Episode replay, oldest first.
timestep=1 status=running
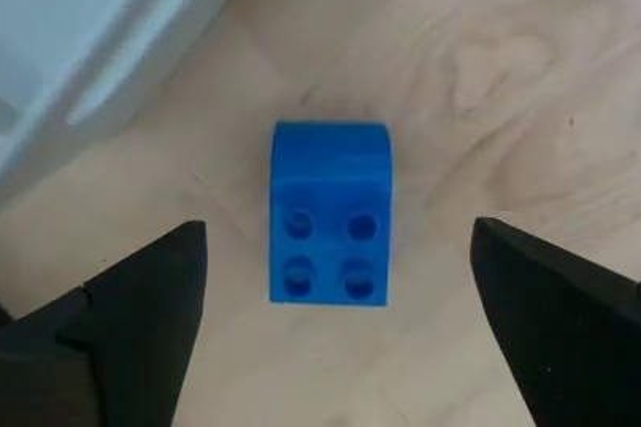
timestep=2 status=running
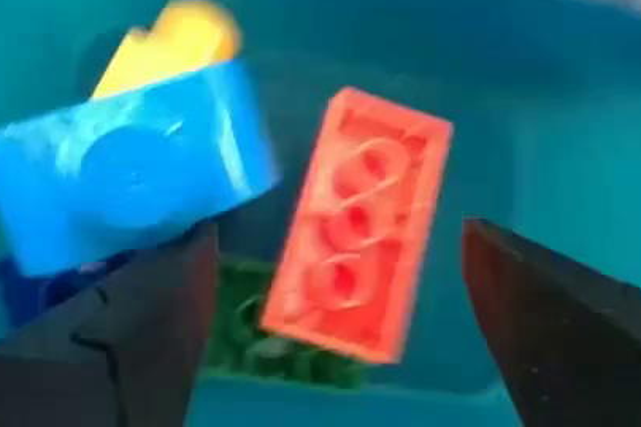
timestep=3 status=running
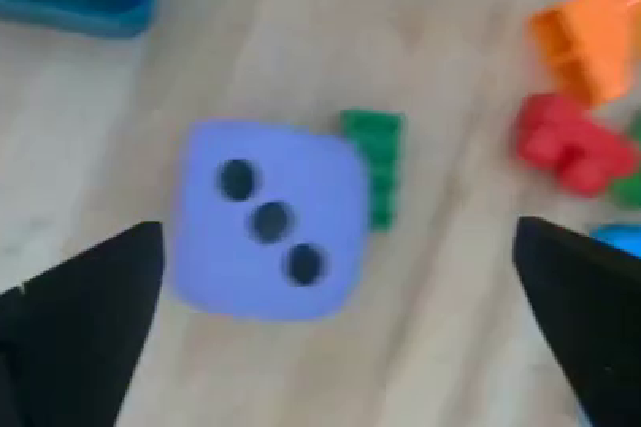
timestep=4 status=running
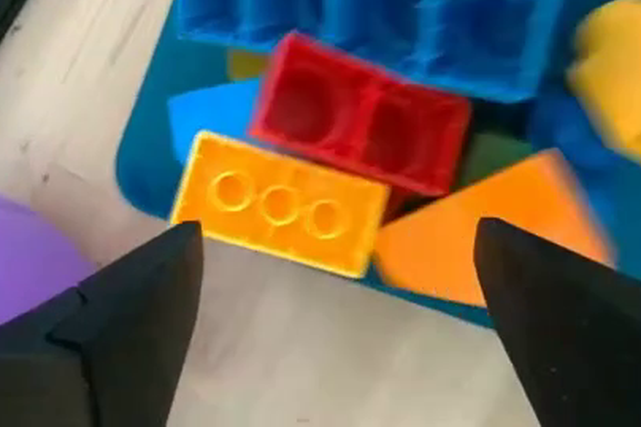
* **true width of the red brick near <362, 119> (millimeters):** 34
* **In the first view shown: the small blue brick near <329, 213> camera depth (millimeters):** 133
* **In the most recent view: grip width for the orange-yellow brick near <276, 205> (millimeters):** 32
